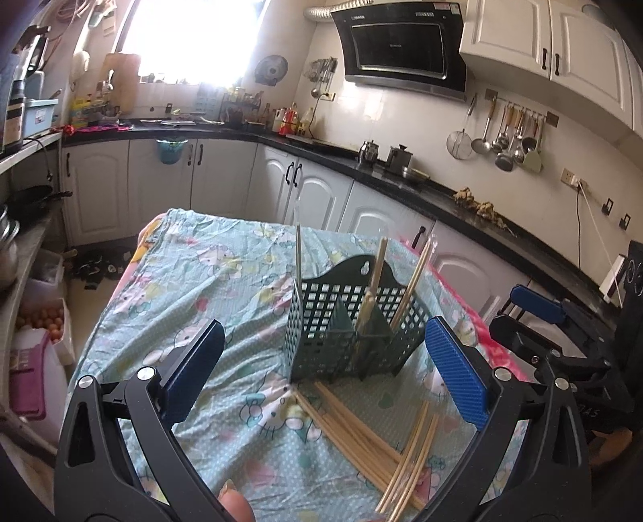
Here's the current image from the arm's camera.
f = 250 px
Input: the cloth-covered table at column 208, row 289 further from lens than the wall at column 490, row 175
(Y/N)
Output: N
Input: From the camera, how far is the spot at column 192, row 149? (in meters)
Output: approx. 1.190 m
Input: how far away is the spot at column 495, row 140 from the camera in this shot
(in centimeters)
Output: approx. 94.2 cm
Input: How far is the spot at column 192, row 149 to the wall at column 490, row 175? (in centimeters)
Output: approx. 163.6 cm
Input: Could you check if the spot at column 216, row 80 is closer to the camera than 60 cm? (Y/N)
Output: N
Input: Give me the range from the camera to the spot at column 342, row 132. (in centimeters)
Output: approx. 165.7 cm
